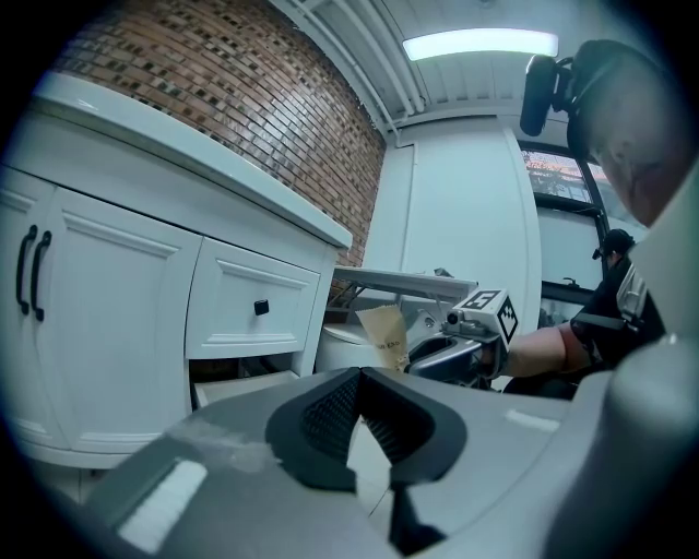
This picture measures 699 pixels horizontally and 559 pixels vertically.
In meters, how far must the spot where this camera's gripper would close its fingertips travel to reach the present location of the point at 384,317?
0.060

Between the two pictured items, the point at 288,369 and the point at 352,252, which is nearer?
the point at 288,369

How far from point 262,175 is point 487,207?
1.391 meters

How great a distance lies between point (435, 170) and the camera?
3.963 feet

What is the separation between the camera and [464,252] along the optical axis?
38.84 inches

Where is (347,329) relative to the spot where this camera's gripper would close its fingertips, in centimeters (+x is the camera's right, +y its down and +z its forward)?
(-2.8, 20.8, 75.1)

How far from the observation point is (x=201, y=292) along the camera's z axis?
23.0cm

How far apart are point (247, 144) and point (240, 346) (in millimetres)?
867

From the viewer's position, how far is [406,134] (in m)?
1.447

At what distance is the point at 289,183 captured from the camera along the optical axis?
0.784 meters

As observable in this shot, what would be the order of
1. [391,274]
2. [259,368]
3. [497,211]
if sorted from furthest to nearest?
[497,211], [391,274], [259,368]

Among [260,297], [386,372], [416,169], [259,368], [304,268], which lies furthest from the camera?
[416,169]

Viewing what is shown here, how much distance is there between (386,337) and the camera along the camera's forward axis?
164 millimetres

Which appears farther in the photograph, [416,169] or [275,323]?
[416,169]

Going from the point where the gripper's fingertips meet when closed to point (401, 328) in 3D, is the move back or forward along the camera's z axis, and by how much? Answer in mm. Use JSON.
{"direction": "forward", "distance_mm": 52}

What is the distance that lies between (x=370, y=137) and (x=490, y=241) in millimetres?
1422

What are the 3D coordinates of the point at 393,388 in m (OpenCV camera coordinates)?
(0.021, 0.055, 0.074)

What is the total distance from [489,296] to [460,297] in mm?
427

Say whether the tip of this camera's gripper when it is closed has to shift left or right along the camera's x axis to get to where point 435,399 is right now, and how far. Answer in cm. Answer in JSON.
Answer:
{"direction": "right", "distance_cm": 2.9}

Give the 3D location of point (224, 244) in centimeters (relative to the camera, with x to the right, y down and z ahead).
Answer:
(-22.9, -6.6, 25.1)

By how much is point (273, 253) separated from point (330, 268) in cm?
18.0

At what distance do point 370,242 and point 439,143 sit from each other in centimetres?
126.2

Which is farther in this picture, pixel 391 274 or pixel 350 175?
pixel 350 175

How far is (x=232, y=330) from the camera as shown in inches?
11.06

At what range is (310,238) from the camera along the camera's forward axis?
409 mm

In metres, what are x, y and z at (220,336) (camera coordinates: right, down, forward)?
(-0.255, 0.109, 0.261)

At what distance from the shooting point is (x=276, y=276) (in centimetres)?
34.5
